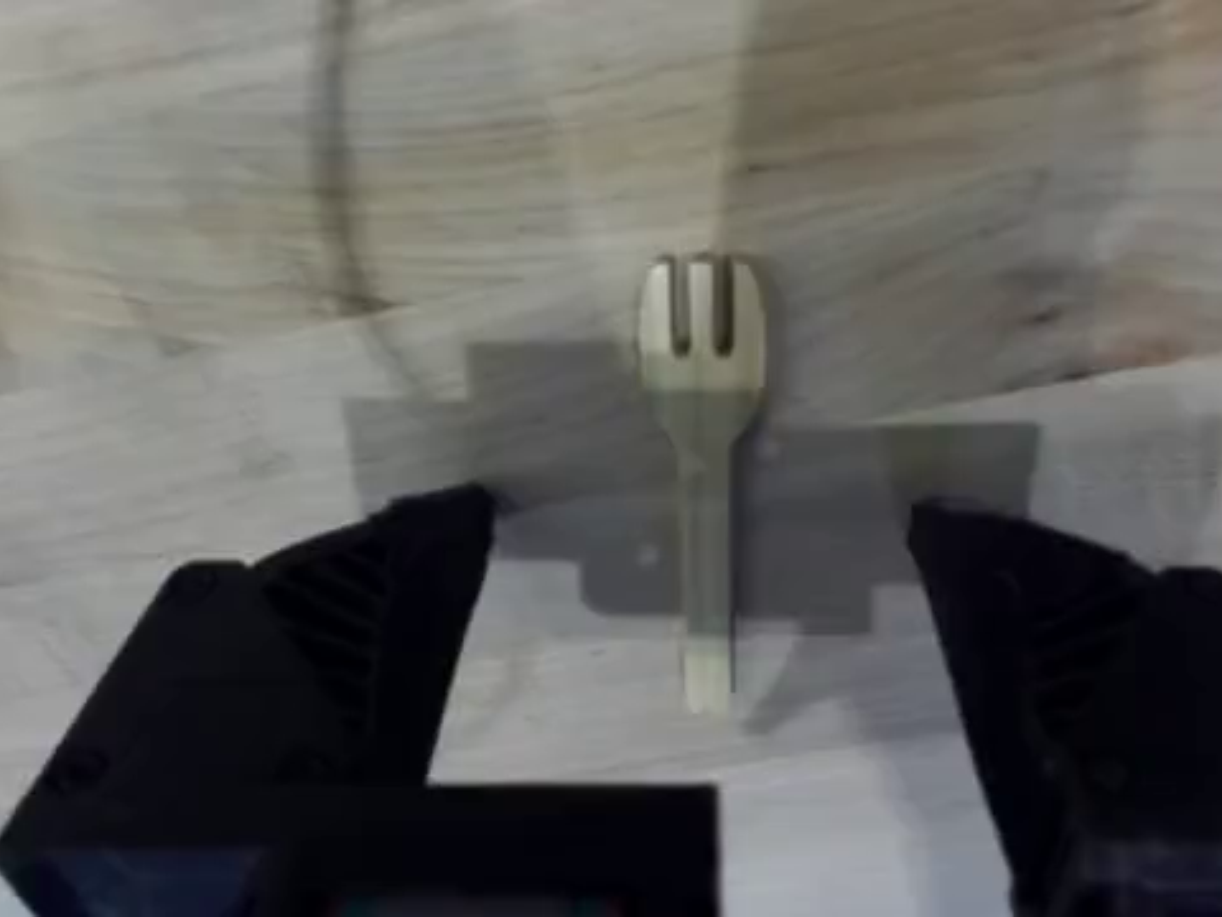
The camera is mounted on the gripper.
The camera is 18.0 centimeters above the table.
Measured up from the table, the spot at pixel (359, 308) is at 0.0 centimeters.
